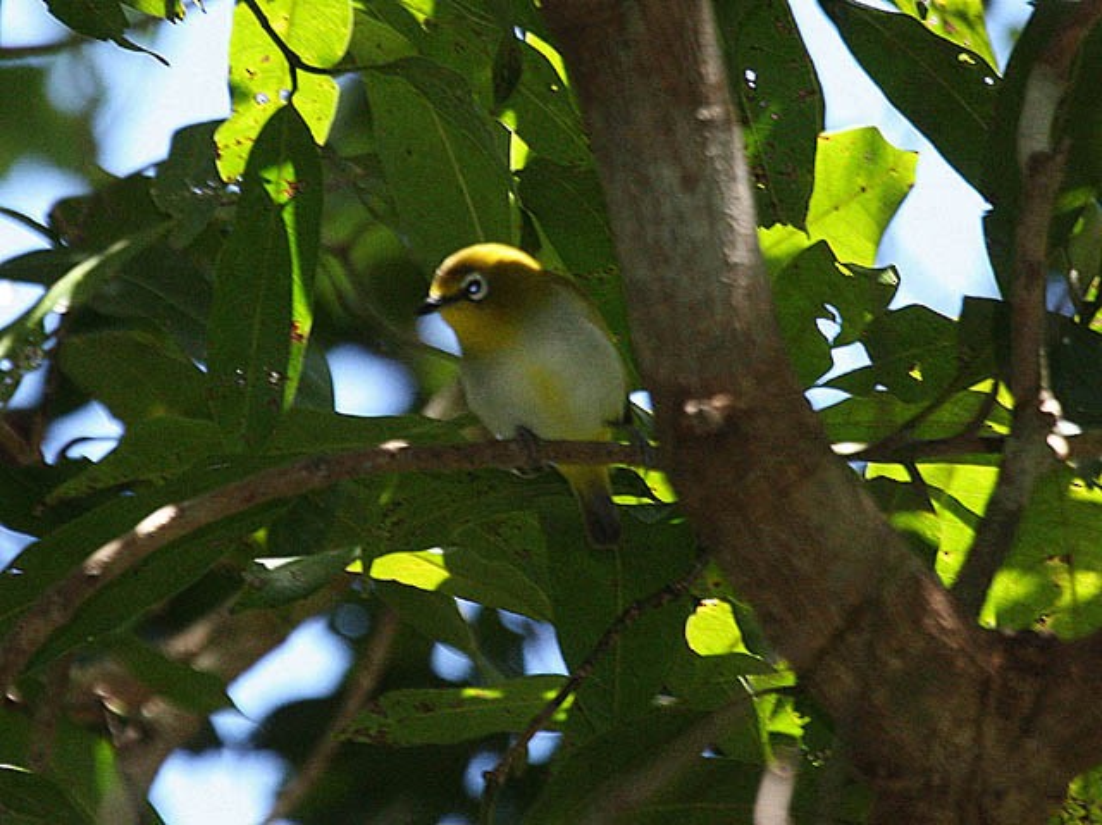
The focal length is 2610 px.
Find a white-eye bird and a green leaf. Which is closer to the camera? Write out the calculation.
White-eye bird: at (534, 360), depth ≈ 74.3 cm
Green leaf: at (267, 285), depth ≈ 60.7 cm
Comparison: 60.7 < 74.3
Closer: green leaf
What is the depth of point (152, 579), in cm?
60.2
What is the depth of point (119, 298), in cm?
71.6
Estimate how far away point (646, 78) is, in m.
0.517
